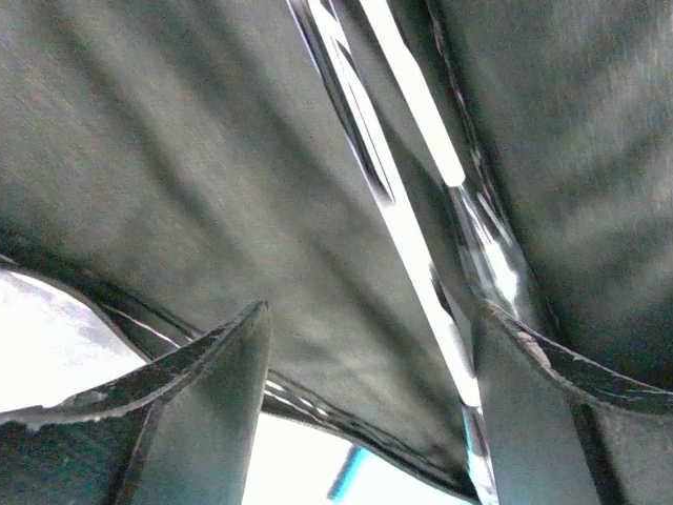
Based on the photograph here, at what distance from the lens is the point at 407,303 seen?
22.4 centimetres

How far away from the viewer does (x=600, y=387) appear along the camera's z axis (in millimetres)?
74

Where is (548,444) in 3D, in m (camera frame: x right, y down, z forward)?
(0.038, 0.035, 0.078)

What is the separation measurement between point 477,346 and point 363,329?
0.09 metres

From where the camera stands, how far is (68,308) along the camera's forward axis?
15.6 cm

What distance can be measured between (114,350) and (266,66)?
0.12m

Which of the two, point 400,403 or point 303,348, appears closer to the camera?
point 303,348

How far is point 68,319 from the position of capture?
15.7cm

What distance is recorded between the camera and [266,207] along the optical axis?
0.19 metres

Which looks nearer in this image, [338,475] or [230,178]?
[230,178]

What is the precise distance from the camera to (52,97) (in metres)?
0.15

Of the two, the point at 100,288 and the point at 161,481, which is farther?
the point at 100,288

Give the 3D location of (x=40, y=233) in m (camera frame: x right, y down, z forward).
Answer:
(-0.094, -0.006, 0.152)

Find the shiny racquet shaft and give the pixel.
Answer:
[402, 216]

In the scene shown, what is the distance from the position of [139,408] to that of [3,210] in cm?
11.3

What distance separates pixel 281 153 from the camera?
0.19m

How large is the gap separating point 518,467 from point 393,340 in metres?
0.13

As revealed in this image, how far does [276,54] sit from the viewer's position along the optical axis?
19.0cm
